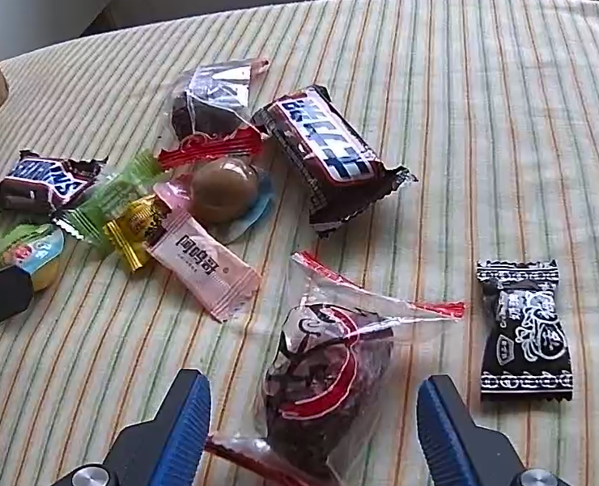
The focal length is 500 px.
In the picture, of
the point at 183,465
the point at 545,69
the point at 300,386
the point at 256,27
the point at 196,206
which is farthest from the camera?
the point at 256,27

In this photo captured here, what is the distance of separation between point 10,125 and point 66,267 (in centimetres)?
16.3

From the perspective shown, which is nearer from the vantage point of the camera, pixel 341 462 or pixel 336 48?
pixel 341 462

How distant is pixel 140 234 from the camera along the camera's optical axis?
0.648ft

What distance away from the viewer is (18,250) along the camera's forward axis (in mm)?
194

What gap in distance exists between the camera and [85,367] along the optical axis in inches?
6.84

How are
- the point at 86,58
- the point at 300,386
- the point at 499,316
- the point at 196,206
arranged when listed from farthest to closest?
the point at 86,58 > the point at 196,206 > the point at 499,316 > the point at 300,386

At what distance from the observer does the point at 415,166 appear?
0.200m

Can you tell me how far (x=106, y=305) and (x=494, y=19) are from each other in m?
0.253

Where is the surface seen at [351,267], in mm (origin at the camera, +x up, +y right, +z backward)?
(-9, 19, -178)

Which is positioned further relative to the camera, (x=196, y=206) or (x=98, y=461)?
(x=196, y=206)

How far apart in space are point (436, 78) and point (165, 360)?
0.587 ft

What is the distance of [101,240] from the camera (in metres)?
0.207

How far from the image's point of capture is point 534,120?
202 mm

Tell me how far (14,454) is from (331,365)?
0.437 feet

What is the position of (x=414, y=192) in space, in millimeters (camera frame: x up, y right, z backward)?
(20, 45, -192)

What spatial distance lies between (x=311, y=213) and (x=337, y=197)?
1.1cm

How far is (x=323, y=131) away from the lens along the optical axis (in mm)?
195

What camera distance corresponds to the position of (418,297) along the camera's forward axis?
164 millimetres

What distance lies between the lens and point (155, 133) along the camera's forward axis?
0.251 m

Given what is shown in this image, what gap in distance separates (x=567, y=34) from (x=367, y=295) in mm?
205

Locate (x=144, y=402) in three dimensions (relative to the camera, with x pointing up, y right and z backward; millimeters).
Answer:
(-54, -54, -160)

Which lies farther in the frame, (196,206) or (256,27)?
(256,27)
